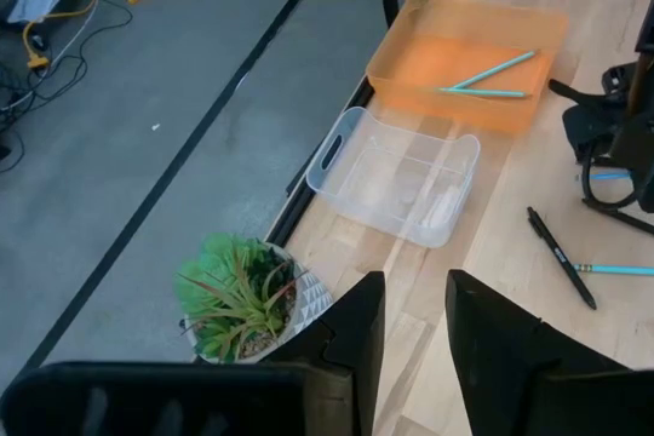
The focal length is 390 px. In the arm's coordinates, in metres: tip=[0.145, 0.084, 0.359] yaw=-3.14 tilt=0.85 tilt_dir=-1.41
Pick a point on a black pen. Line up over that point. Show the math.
Black pen: pixel (535, 222)
Spot straight below the gripper: (452, 395)
Gap right in the image ≈ 0.122 m
Gap up in the image ≈ 0.199 m
Image right, in the arm's axes = (cos(yaw), sin(yaw)) = (cos(-3.14), sin(-3.14)) = (-1.000, -0.002)
Image up, in the arm's axes = (-sin(yaw), cos(yaw)) = (0.002, -1.000)
Move = gap right * image right + gap up * image up = 0.122 * (-1.000, -0.002) + 0.199 * (0.002, -1.000) = (-0.122, -0.199) m
New position = tip + move = (0.145, 0.084) + (-0.122, -0.199) = (0.023, -0.115) m
Length of the move = sqrt((-0.122)^2 + (-0.199)^2) = 0.233 m
Lined up before the move (within 0.02 m)? 0.233 >= 0.02, so no
